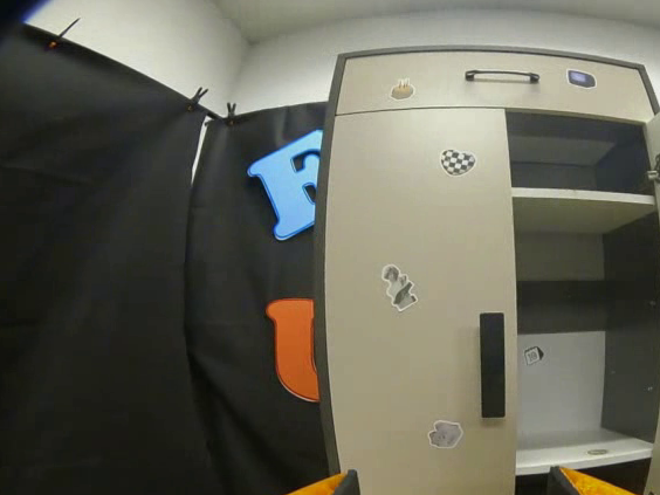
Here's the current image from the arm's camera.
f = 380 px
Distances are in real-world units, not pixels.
Let me check the distance from point (431,156) to point (247,245). Spell it out.
Sixty-seven centimetres
Along the viewing direction, how far away is point (552,117)? Spell it out.
Forty-seven centimetres
Can you see whether point (578,273) or point (272,86) is farther from the camera?
Point (272,86)
ok so point (431,156) and point (247,245), which one is further away from the camera in this shot
Point (247,245)
Does point (497,273) lie beyond 70 centimetres of the camera? Return a boolean.
False
Where along the depth axis is point (393,83), counting from the camera? Spell it out.
Fifty-three centimetres
